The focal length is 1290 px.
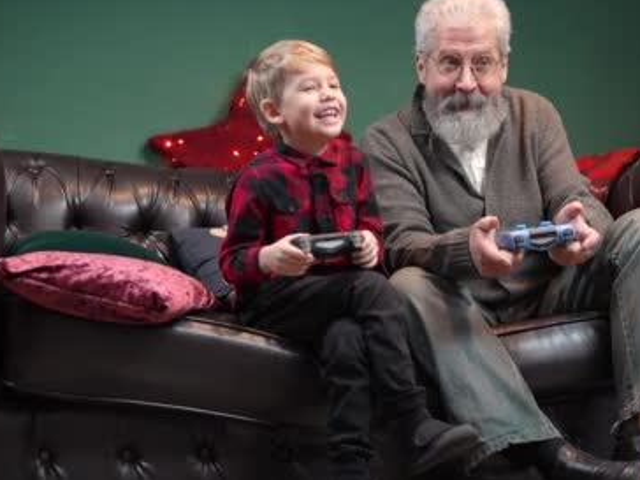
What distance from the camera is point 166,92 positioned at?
3908 millimetres

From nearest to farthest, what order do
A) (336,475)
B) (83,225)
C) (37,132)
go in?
(336,475), (83,225), (37,132)

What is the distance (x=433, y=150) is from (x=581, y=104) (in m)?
1.93

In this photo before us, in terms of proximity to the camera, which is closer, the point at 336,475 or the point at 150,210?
the point at 336,475

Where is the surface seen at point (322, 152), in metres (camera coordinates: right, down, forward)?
(0.01, -0.17, 2.51)

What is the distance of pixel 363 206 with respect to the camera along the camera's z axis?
2.51 meters

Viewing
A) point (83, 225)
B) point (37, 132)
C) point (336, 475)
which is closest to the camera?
point (336, 475)

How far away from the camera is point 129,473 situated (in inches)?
94.6

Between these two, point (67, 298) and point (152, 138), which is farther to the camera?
point (152, 138)

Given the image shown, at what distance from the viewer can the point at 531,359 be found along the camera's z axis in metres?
2.50

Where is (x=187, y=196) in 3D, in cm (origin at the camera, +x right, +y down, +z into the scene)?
(-32, -11, 318)

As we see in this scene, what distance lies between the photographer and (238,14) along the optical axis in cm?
401

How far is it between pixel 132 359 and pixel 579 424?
0.92 metres

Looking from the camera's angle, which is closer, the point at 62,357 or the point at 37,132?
the point at 62,357

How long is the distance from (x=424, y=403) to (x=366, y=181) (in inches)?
18.8

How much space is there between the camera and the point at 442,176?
2711 mm

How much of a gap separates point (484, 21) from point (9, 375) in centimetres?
118

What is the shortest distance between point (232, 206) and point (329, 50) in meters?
1.77

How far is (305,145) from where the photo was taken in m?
2.49

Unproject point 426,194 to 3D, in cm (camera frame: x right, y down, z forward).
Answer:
(22, -10, 269)

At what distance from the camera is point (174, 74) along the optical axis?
3.92 m

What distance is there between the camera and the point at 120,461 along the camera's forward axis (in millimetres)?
2407

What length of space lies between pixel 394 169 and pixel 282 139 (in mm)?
265
